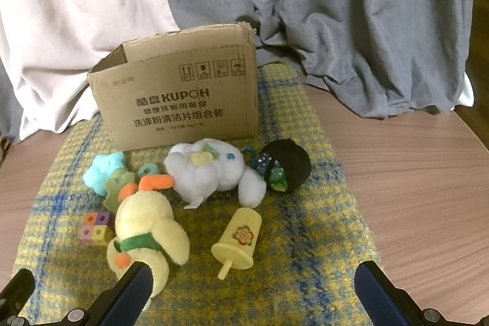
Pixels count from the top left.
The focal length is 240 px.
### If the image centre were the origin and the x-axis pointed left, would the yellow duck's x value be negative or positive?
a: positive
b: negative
a

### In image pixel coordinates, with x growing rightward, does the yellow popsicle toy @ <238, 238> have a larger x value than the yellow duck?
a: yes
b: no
a

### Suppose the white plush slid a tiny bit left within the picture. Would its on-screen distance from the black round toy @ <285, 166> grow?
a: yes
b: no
a

